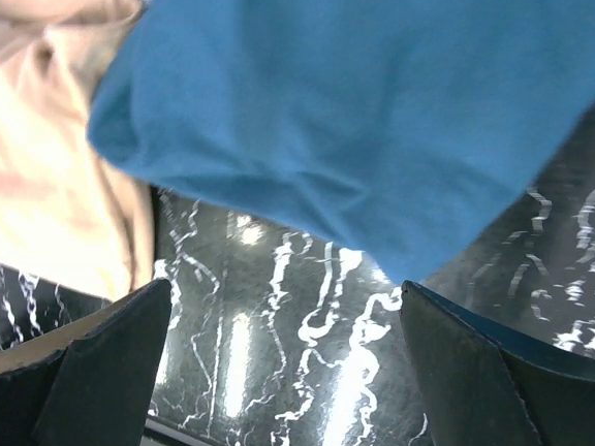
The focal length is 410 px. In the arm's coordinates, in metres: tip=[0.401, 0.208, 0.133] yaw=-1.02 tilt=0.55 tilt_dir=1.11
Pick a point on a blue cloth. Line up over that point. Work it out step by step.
Blue cloth: at (376, 120)
Going straight down, the gripper lands at: (328, 221)
Offset right in the picture: about 0.021 m
Offset up in the picture: about 0.053 m
Picture right, in the arm's axes = (cos(yaw), sin(yaw)) = (cos(-1.02), sin(-1.02)) = (0.523, -0.852)
Picture up, in the arm's axes = (-sin(yaw), cos(yaw)) = (0.852, 0.523)
Move = offset right * picture right + offset up * picture up = 0.021 * (0.523, -0.852) + 0.053 * (0.852, 0.523) = (0.056, 0.010) m
Goal = tip + move = (0.401, 0.208) + (0.056, 0.010) = (0.457, 0.218) m
Distance to move = sqrt(0.056^2 + 0.010^2) = 0.057 m
Already lined up (within 0.02 m)? 0.057 >= 0.02, so no
